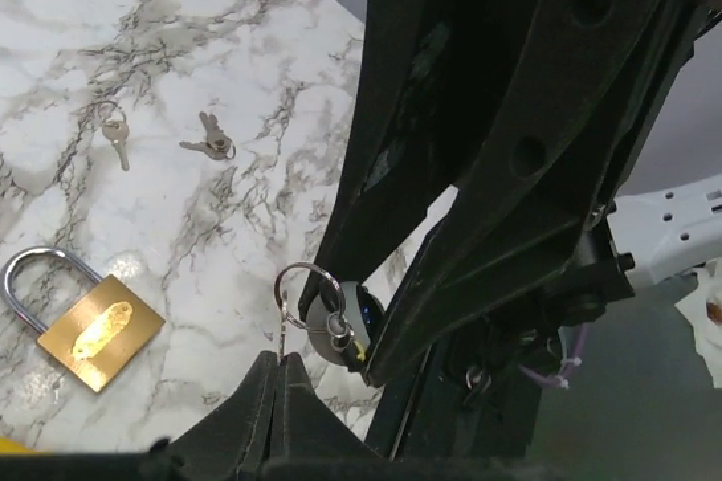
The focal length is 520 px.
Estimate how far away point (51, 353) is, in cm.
32.1
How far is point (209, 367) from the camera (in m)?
0.376
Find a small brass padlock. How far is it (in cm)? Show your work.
Pixel: (107, 326)
Endpoints: (14, 256), (130, 357)
Apparent span = √((130 − 14)² + (357 − 256)²) = 154 px
Real span ≈ 9.9 cm
Distance from the camera = focal length × real span ÷ apparent span = 520 × 9.9 ÷ 154 = 33.4 cm
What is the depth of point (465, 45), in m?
0.145
